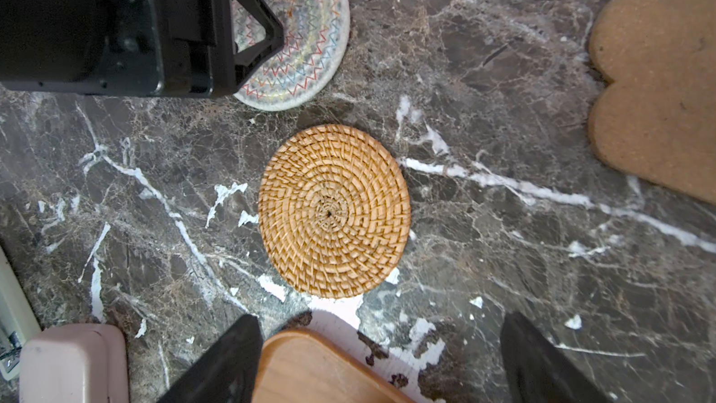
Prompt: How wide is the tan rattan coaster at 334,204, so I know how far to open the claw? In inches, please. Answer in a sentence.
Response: A grasp on the tan rattan coaster at 334,204 requires a jaw opening of about 4.1 in.

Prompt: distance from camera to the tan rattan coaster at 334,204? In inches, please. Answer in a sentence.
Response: From the viewpoint of this photo, the tan rattan coaster at 334,204 is 7.9 in away.

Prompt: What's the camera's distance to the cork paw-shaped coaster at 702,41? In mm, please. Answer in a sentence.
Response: The estimated depth of the cork paw-shaped coaster at 702,41 from the camera is 156 mm.

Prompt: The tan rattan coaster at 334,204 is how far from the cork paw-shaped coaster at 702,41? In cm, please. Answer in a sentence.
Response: Measured point to point, the cork paw-shaped coaster at 702,41 and the tan rattan coaster at 334,204 are 21.7 cm apart.

